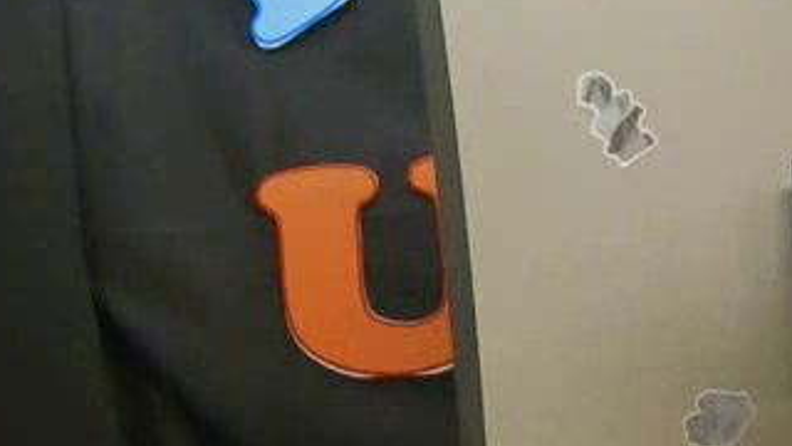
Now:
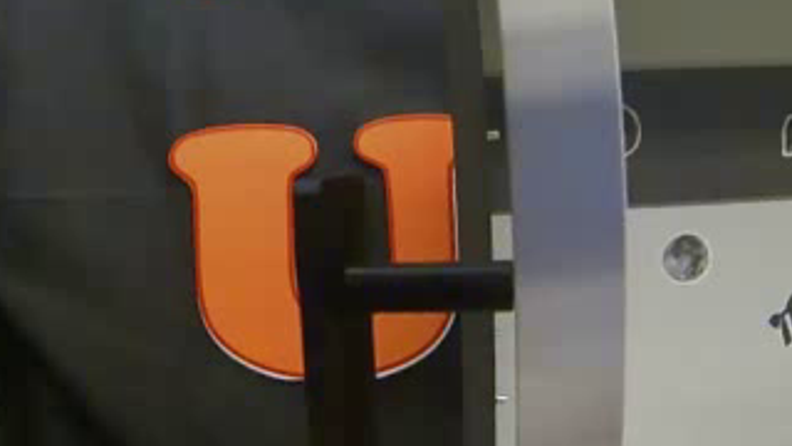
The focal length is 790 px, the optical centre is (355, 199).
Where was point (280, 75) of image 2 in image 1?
[344, 122]
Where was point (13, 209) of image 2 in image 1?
[127, 240]
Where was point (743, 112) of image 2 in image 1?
hidden
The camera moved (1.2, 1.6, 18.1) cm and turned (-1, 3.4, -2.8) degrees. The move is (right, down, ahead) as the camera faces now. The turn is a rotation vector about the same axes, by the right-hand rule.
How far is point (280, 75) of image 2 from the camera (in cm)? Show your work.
Same point in image 1: (344, 122)
Lens distortion: too large to triangulate
Estimated depth ~ 76.2 cm
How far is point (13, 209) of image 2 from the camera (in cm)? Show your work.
Same point in image 1: (127, 240)
Lens distortion: too large to triangulate
Estimated depth ~ 79.5 cm
